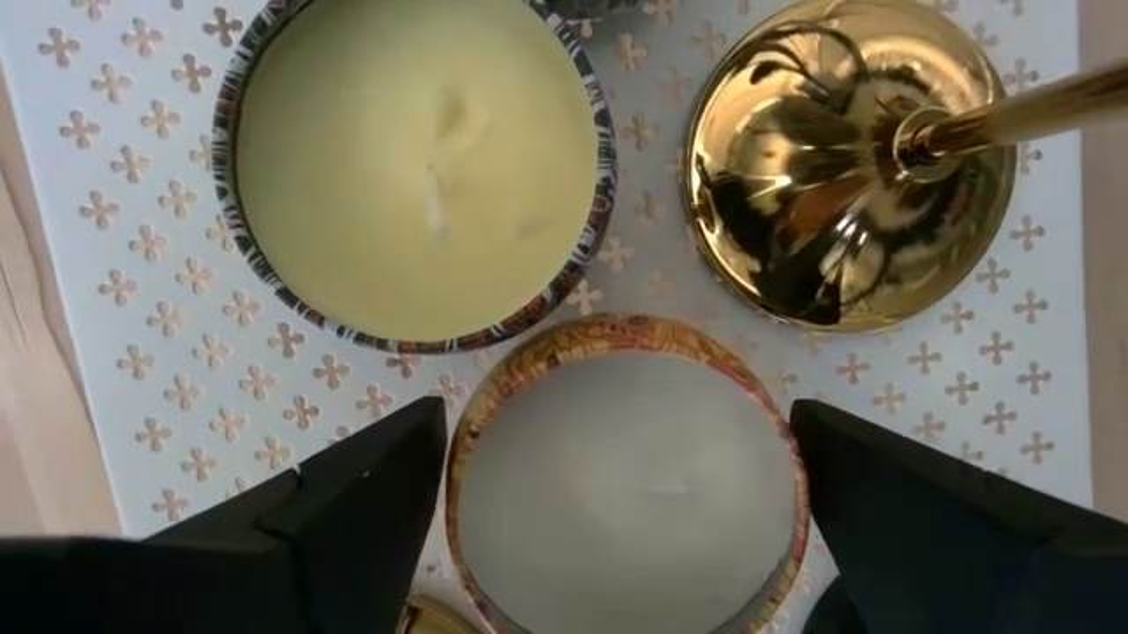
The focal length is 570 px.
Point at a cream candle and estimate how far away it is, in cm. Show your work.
Pixel: (415, 159)
Opposite edges: (214, 176), (614, 176)
Size in pixels = 614 - 214 = 400 px
Physical size ≈ 5.9 cm
Depth = focal length · physical size / size in pixels = 570 · 5.9 / 400 = 8.4 cm
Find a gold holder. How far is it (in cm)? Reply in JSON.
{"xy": [848, 168], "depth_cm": 10.3}
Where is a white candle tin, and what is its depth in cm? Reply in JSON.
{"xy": [626, 469], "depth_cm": 9.1}
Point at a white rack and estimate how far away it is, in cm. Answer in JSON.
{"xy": [124, 337], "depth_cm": 12.0}
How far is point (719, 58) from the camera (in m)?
0.116
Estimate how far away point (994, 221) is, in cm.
11.3
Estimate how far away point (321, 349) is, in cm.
12.2
